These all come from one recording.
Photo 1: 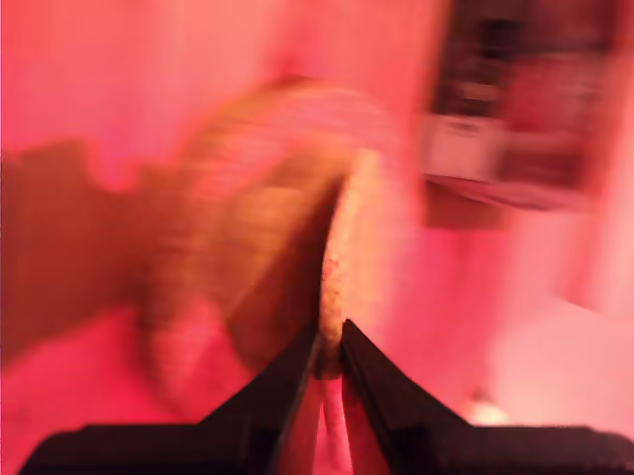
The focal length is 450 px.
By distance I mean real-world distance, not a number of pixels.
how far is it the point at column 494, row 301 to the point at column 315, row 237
50.2 cm
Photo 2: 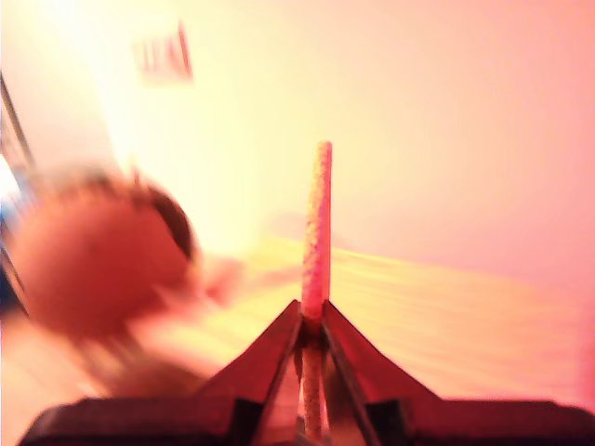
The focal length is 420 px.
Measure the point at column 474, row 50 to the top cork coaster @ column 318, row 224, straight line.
52.1 cm
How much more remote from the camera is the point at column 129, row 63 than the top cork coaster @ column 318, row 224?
72.1 cm
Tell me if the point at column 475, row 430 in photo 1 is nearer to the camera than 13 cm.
yes
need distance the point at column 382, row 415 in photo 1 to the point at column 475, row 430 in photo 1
2.7 cm
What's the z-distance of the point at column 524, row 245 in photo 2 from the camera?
63.0 cm
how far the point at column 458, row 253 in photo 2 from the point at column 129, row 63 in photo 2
73.6 cm
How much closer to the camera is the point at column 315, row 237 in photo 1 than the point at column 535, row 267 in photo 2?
45.1 cm
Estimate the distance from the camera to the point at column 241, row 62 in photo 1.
20.1 cm
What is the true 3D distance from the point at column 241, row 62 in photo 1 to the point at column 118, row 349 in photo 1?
13.3 cm
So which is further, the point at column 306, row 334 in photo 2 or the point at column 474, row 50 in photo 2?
the point at column 474, row 50 in photo 2
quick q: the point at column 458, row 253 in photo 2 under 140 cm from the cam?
yes
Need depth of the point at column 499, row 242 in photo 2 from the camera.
64.7 cm
